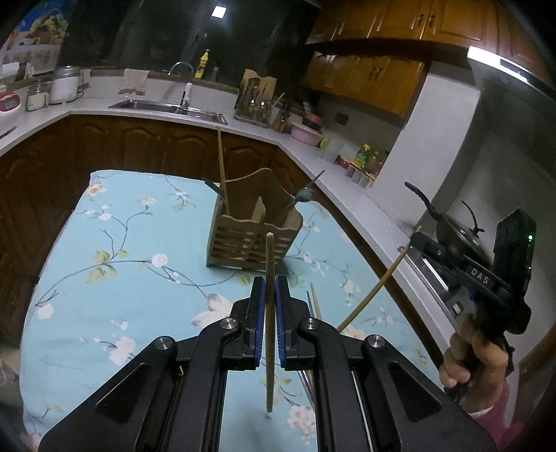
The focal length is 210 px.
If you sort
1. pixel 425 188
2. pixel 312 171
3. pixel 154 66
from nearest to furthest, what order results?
pixel 425 188 < pixel 312 171 < pixel 154 66

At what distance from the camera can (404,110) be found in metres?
0.760

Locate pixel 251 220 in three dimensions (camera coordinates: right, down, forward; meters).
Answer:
(-0.028, -0.014, 0.375)

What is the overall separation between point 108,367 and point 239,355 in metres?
0.257

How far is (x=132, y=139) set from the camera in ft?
3.366

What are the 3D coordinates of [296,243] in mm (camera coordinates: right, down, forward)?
(74, 39, 551)

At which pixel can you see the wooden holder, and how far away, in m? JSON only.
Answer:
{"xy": [250, 233], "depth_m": 0.358}

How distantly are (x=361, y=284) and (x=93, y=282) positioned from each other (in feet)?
1.913

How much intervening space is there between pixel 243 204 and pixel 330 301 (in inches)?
10.59

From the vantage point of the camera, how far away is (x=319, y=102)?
6.074 feet

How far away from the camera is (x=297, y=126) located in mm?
1637

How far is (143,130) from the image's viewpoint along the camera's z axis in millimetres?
1021

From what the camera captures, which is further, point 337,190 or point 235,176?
point 235,176

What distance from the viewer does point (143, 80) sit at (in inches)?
46.19

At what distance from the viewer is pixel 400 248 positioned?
0.630 meters

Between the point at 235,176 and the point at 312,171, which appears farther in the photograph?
the point at 235,176

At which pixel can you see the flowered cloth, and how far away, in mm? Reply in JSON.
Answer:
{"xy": [122, 243], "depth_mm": 338}

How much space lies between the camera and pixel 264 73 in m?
1.554

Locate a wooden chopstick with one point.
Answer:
(269, 264)

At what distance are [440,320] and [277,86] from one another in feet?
6.667
